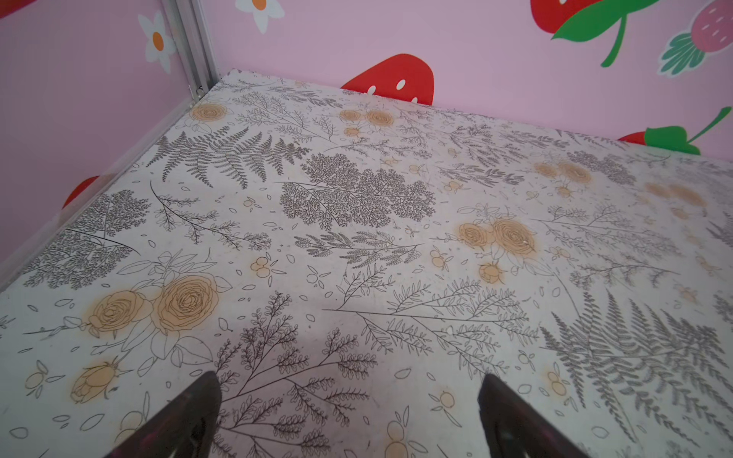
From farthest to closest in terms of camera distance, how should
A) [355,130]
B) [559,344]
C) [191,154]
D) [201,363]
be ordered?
[355,130], [191,154], [559,344], [201,363]

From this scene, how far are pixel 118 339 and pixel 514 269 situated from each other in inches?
11.27

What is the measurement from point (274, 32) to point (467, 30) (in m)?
0.26

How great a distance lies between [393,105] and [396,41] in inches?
2.93

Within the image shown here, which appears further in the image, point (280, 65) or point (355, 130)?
point (280, 65)

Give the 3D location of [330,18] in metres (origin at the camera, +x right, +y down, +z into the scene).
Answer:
(-0.035, -0.267, 0.335)

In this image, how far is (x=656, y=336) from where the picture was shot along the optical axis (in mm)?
194

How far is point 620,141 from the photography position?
1.278ft

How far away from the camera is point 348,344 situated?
0.17 metres

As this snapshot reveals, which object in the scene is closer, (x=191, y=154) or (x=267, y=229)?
(x=267, y=229)

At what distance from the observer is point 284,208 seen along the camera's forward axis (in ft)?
0.76

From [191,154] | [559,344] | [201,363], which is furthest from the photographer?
[191,154]

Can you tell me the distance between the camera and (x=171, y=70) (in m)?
0.34

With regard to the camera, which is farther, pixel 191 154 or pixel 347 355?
pixel 191 154

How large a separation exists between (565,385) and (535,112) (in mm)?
381

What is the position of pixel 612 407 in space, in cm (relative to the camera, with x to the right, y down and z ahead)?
(16.1, 10.0, 16.1)

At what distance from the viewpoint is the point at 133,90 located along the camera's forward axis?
31.1cm

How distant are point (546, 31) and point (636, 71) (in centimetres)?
14.7

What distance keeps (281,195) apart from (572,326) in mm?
257

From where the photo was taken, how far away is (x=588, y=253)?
0.775 feet

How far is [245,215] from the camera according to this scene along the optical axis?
222 millimetres

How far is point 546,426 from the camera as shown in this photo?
66 mm

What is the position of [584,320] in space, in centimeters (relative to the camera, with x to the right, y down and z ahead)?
(17.3, 6.0, 19.5)
